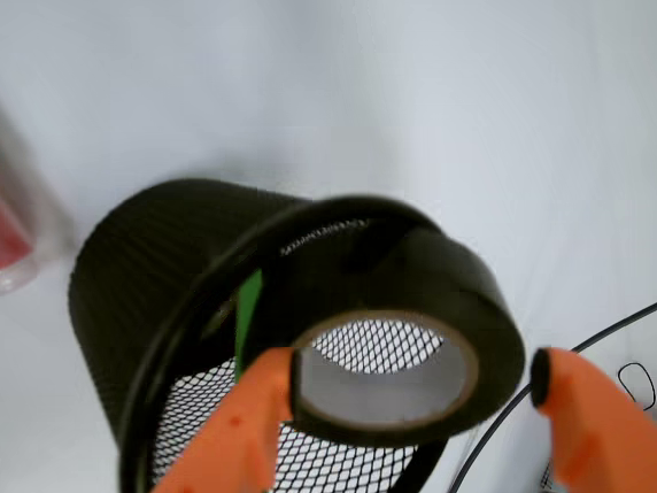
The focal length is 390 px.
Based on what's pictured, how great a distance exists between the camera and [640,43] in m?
0.34

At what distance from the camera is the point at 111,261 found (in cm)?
11.9

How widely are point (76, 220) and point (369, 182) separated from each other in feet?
0.45

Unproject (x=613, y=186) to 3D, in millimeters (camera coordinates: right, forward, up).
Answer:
(326, 439, 68)

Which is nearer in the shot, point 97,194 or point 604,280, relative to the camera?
point 97,194

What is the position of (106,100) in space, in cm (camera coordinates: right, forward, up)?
(-7.4, 13.7, 4.9)

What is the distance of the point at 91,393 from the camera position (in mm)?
147

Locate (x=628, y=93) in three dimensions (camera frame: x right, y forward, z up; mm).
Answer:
(288, 370, 147)

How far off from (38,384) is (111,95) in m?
0.10

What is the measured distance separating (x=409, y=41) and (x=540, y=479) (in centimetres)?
56.5

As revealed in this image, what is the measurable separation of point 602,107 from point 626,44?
59 mm

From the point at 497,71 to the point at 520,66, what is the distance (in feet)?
0.11

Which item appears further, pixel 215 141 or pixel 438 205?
pixel 438 205

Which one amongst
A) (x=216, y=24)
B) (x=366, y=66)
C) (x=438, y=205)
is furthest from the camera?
(x=438, y=205)

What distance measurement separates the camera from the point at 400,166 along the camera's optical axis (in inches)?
9.11

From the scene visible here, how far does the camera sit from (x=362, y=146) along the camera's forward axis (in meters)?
0.21

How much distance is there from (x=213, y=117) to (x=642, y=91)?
41.2cm

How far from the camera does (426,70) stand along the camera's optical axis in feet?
0.76

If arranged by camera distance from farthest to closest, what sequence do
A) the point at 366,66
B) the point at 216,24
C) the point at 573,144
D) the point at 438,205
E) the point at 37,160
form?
the point at 573,144, the point at 438,205, the point at 366,66, the point at 216,24, the point at 37,160

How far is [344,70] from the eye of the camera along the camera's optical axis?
195 millimetres

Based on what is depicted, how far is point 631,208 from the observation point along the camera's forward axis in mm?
451

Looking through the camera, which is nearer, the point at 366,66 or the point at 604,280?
the point at 366,66

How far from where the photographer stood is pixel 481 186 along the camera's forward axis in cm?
28.8
